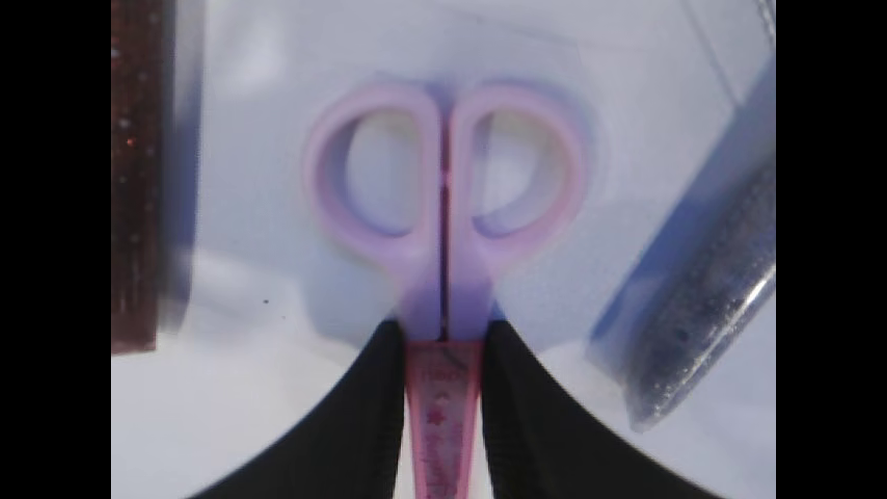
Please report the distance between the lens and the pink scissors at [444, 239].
10 centimeters.
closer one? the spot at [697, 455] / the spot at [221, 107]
The spot at [221, 107].
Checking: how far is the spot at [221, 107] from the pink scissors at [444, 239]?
5 centimeters.
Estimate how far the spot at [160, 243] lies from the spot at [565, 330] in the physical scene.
9 centimeters.
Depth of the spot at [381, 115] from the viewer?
9 centimeters.
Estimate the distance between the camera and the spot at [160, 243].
10 centimeters.
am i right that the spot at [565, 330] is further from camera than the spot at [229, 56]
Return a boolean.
True
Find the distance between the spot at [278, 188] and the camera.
10 centimeters.
